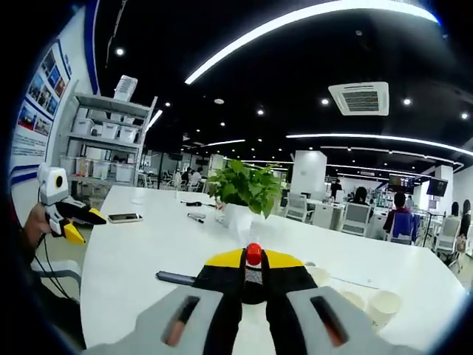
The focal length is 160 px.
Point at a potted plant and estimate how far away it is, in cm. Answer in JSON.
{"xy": [245, 188], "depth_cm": 67.9}
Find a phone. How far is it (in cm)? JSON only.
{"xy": [127, 217], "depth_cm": 50.3}
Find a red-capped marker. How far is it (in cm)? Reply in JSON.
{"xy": [252, 253], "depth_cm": 10.6}
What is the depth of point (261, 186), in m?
0.662
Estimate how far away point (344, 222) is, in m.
2.221
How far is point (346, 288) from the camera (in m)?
0.279
